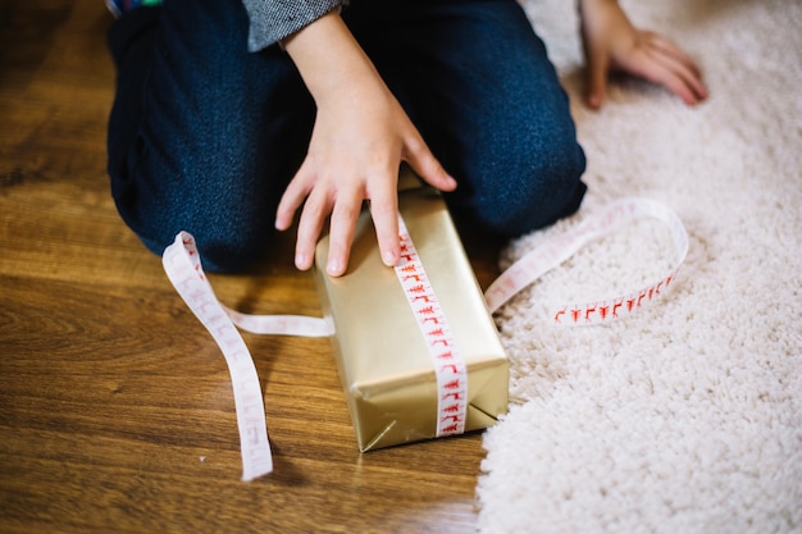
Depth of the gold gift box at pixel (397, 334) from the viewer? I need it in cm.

From the lens, the gold gift box at pixel (397, 334) is about 69.0 cm away.

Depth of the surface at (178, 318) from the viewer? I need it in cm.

From the lens, the surface at (178, 318) is about 79.1 cm away.

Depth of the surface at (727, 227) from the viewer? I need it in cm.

From the lens, the surface at (727, 227) is about 83.2 cm away.

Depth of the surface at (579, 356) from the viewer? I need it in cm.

From the lens, the surface at (579, 356) is about 75.1 cm away.

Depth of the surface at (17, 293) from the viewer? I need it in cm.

From the lens, the surface at (17, 293) is about 80.2 cm away.

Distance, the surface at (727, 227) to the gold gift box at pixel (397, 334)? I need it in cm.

The straight-line distance between the surface at (727, 227) and the gold gift box at pixel (397, 334) is 29.6 cm.

